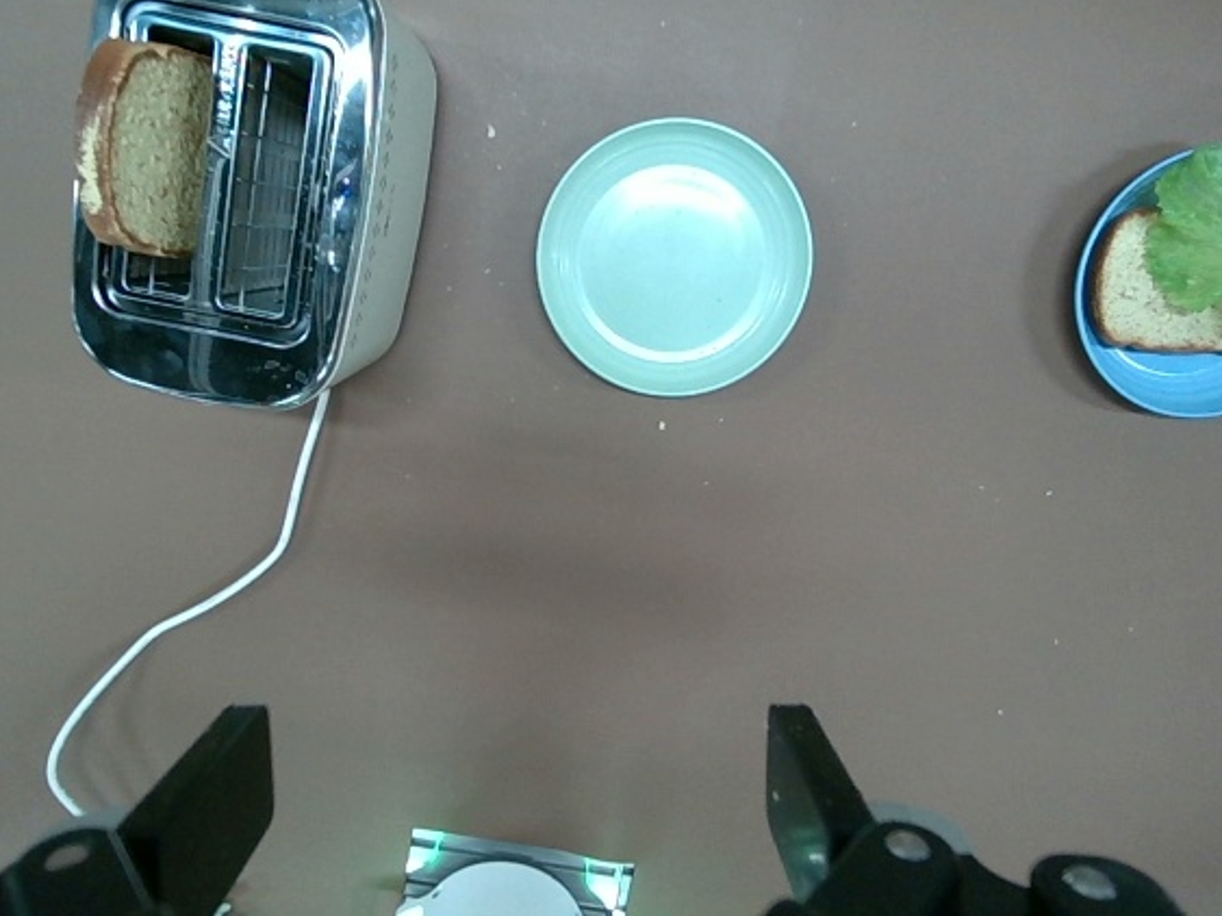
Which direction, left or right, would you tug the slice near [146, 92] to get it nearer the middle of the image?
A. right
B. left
A. right
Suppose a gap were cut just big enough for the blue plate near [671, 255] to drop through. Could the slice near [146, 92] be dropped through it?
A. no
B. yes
B. yes
